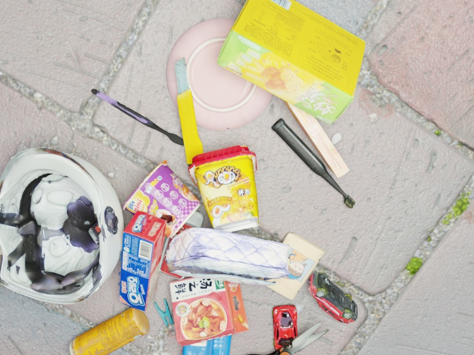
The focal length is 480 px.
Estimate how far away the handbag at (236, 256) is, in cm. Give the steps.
Opposite edges: (166, 248), (288, 263)
Physical size: about 21.1 cm
Size in the image = sqrt((288 - 166)^2 + (263 - 248)^2) = 123 px
Distance = focal length * physical size / size in the image = 480 * 21.1 / 123 = 82.3 cm
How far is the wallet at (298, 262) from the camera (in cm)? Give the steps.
Opposite edges: (307, 240), (276, 292)
Physical size: about 11.5 cm
Size in the image = sqrt((307 - 276)^2 + (292 - 240)^2) = 61 px
Distance = focal length * physical size / size in the image = 480 * 11.5 / 61 = 90.5 cm
